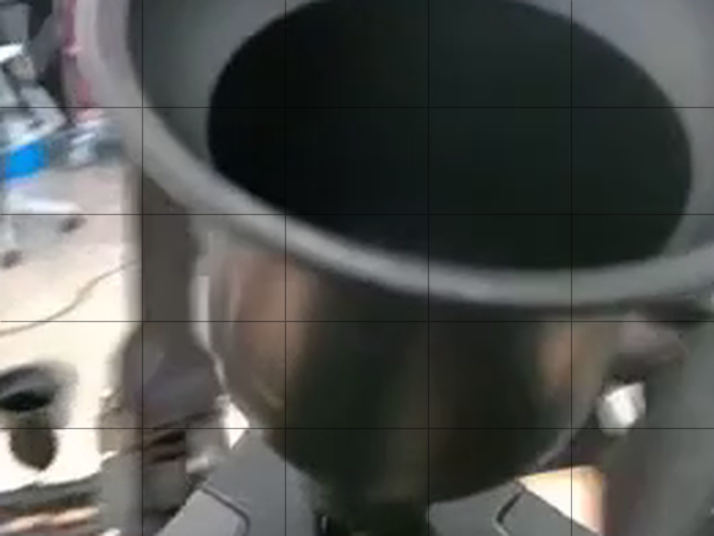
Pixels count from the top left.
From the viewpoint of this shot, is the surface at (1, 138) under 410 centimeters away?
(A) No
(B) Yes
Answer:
B
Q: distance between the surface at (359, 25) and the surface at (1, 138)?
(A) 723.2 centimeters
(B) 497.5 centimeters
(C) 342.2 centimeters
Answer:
C
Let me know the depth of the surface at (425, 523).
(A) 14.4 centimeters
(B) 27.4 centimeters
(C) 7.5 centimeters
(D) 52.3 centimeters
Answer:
C
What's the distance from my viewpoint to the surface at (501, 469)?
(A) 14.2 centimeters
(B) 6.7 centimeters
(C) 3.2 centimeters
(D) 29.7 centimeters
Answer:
B
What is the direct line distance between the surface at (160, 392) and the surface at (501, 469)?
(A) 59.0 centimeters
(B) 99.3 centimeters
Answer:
A
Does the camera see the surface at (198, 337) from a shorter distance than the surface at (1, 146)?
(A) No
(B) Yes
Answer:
B
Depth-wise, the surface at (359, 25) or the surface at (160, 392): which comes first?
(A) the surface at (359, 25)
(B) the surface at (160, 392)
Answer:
A
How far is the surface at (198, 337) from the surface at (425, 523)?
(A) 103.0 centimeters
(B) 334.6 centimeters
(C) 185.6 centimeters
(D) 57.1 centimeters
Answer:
D
